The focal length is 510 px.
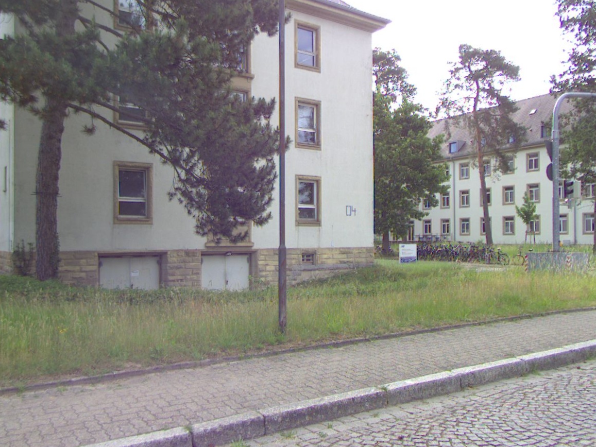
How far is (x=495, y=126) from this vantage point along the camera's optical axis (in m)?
55.4

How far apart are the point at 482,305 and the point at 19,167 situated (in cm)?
1468

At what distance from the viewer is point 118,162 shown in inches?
726

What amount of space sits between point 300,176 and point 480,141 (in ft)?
119

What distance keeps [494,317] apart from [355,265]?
15.6 metres

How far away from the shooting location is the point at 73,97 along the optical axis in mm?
8387

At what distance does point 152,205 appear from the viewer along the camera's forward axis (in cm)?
1913

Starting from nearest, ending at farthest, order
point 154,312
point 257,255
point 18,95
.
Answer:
1. point 154,312
2. point 18,95
3. point 257,255

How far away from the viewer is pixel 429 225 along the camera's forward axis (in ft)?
239

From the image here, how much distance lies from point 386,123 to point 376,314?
104ft

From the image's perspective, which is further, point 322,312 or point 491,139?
point 491,139

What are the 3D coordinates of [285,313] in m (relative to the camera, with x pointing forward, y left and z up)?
(7.57, 0.20, -1.29)

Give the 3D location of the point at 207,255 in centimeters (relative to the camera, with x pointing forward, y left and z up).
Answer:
(2094, 380, -129)

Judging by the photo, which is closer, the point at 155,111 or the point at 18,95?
the point at 18,95

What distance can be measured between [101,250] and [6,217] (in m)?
3.44

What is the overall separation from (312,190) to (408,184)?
16645 mm

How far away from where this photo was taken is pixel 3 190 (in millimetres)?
17571

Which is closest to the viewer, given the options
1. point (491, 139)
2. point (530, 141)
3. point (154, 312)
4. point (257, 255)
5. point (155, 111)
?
point (154, 312)

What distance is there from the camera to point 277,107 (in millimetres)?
6987

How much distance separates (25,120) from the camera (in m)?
16.4

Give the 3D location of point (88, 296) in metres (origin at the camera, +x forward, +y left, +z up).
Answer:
(8.74, 3.76, -1.26)

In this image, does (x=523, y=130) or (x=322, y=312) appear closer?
(x=322, y=312)

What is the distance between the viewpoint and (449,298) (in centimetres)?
954
